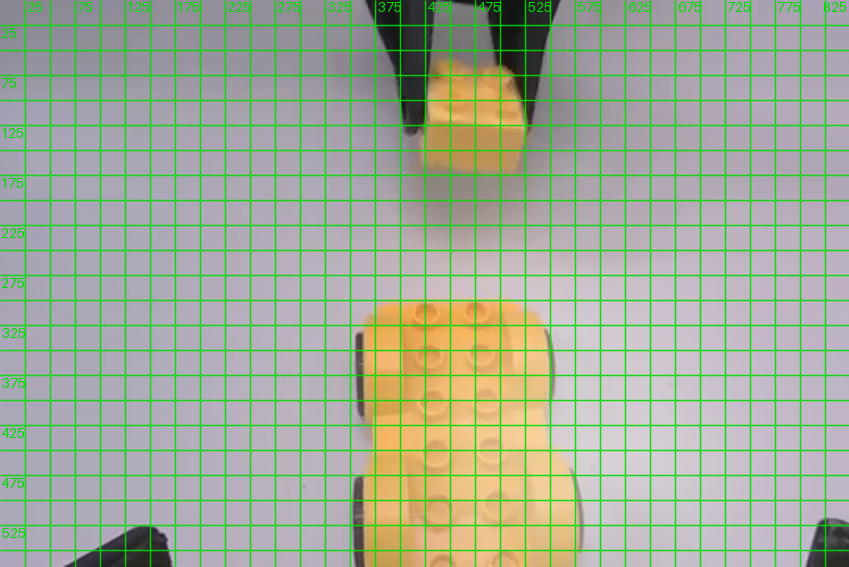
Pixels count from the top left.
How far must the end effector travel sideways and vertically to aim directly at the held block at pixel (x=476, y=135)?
0.3 centimetres to the left; 3.4 centimetres up
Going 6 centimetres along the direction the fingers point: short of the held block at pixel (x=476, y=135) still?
yes
